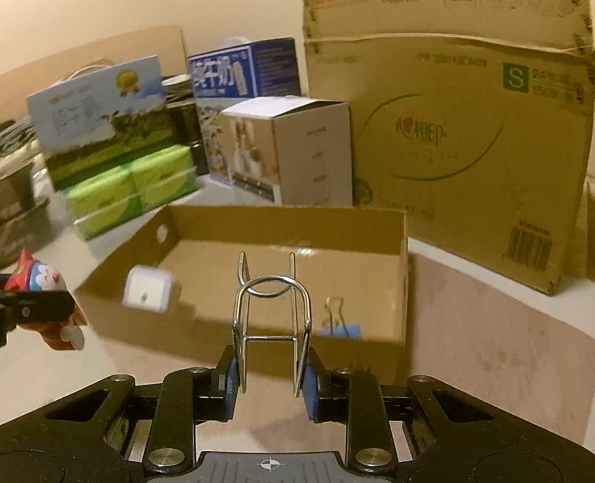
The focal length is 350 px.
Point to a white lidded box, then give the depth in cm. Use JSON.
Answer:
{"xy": [147, 293], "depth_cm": 33.5}

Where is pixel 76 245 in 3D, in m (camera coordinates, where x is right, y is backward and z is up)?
(-0.405, -0.558, 0.000)

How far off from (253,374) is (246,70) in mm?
447

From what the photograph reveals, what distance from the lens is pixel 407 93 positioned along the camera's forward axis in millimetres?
389

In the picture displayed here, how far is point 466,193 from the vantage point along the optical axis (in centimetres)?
38.8

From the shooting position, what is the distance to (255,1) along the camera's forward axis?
1.261 meters

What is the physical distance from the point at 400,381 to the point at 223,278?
0.825 feet

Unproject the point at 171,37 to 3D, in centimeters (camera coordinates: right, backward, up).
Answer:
(-66.8, -163.9, 115.6)

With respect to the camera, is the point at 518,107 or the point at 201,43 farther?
the point at 201,43

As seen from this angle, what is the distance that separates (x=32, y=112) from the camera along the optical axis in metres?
0.470

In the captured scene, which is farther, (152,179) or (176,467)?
(152,179)

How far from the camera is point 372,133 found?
0.457 m

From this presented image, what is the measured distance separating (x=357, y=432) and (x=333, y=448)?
20.9 cm

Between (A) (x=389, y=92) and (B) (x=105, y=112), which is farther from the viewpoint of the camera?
(B) (x=105, y=112)

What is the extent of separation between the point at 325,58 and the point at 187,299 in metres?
0.378

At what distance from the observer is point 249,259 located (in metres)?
0.465

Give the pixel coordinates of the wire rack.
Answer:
[272,316]

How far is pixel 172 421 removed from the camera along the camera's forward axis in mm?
65

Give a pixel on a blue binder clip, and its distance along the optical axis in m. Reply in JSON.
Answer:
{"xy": [339, 321], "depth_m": 0.356}

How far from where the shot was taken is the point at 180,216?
1.630 ft
